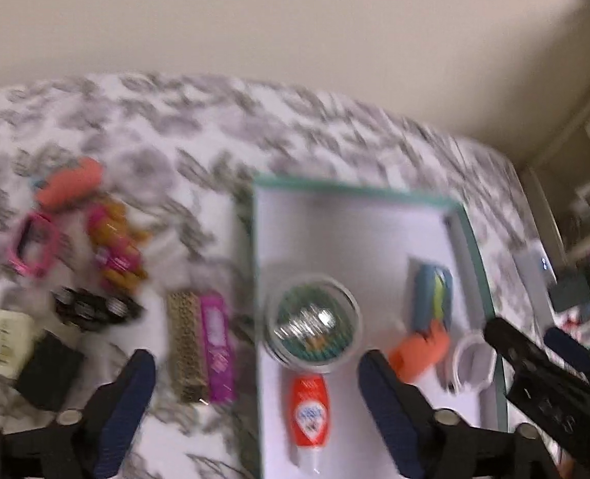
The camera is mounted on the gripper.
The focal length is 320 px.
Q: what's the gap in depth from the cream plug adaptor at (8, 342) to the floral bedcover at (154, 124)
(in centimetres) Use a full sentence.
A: Behind the cream plug adaptor at (8, 342), at a greater camera distance, sits the floral bedcover at (154, 124), by 15.8cm.
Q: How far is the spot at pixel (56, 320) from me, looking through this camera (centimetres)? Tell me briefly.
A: The camera depth at the spot at pixel (56, 320) is 19.2cm.
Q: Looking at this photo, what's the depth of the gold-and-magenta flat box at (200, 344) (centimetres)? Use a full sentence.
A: The gold-and-magenta flat box at (200, 344) lies at roughly 20.6cm from the camera.
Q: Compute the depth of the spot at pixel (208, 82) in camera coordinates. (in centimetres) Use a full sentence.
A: Relative to the camera, the spot at pixel (208, 82) sits at a depth of 36.3cm.
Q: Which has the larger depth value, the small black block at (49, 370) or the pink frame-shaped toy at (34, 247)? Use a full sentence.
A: In terms of distance to the camera, between the small black block at (49, 370) and the pink frame-shaped toy at (34, 247) the larger belongs to the pink frame-shaped toy.
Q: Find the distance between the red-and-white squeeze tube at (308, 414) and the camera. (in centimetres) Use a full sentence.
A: Seen from the camera, the red-and-white squeeze tube at (308, 414) lies at a depth of 19.1cm.
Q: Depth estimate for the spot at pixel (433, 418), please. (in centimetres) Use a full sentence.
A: The z-distance from the camera to the spot at pixel (433, 418) is 7.1cm.
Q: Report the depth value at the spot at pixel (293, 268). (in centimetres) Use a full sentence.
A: Measured from the camera, the spot at pixel (293, 268) is 26.3cm away.
